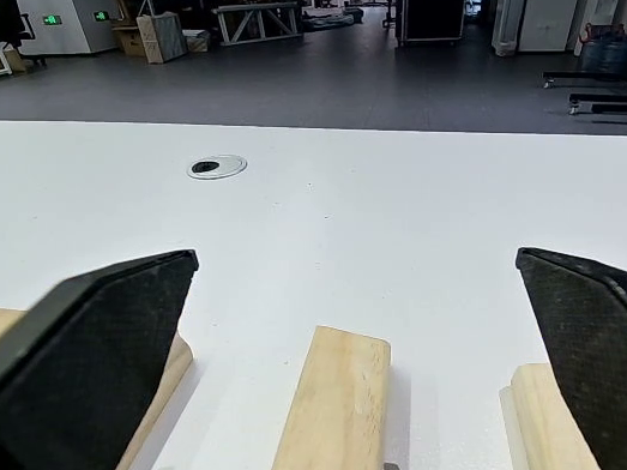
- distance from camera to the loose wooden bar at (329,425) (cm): 13.3
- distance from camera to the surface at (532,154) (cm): 36.5
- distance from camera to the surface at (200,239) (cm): 28.5
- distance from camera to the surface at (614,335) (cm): 5.8
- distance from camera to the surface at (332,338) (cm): 16.7
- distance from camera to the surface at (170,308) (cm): 9.2
